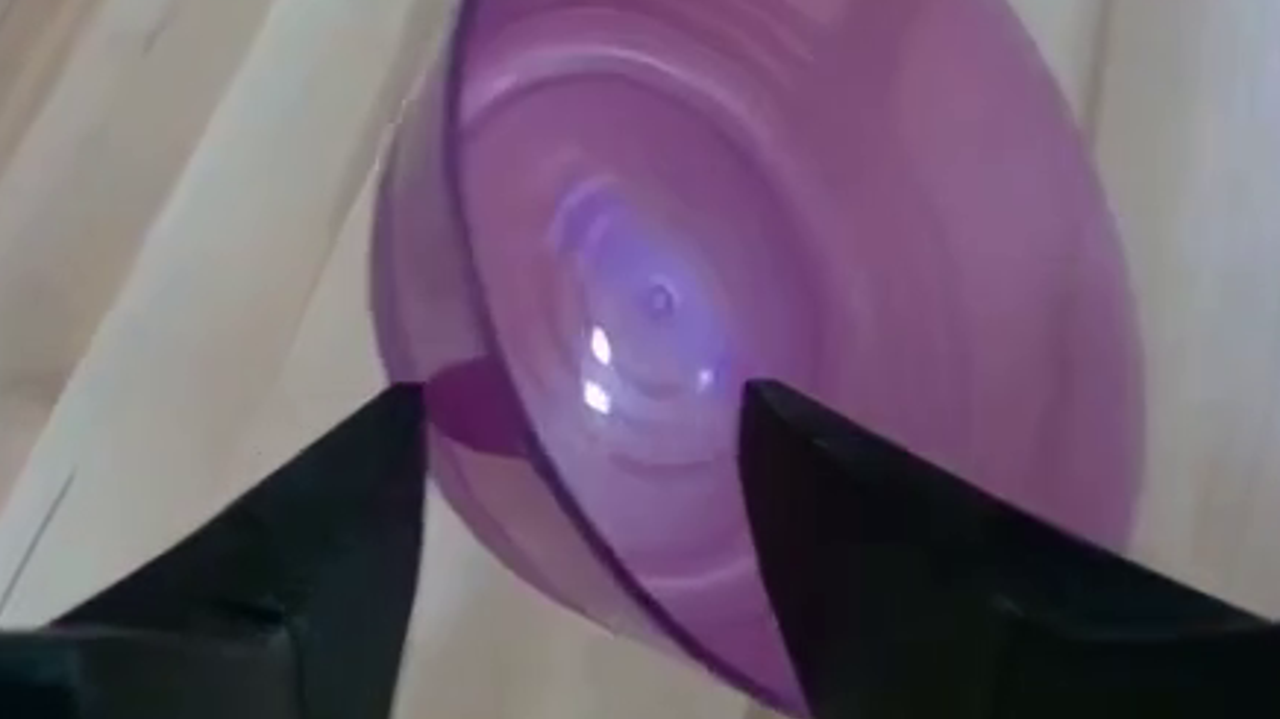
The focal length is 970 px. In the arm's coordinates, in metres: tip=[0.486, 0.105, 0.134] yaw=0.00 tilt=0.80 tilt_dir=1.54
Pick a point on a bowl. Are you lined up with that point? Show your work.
Bowl: pixel (738, 174)
Going straight down, the gripper lands at: (540, 589)
Error right in the image ≈ 0.028 m
Error up in the image ≈ 0.055 m
Image right, in the arm's axes = (cos(yaw), sin(yaw)) = (cos(0.00), sin(0.00)) = (1.000, 0.000)
Image up, in the arm's axes = (-sin(yaw), cos(yaw)) = (0.000, 1.000)
Move = error right × image right + error up × image up = 0.028 × (1.000, 0.000) + 0.055 × (0.000, 1.000) = (0.028, 0.055) m
Goal = tip + move = (0.486, 0.105) + (0.028, 0.055) = (0.514, 0.160) m
Distance to move = √(0.028² + 0.055²) = 0.062 m
Lined up (within 0.02 m)? 0.062 ≥ 0.02, so no
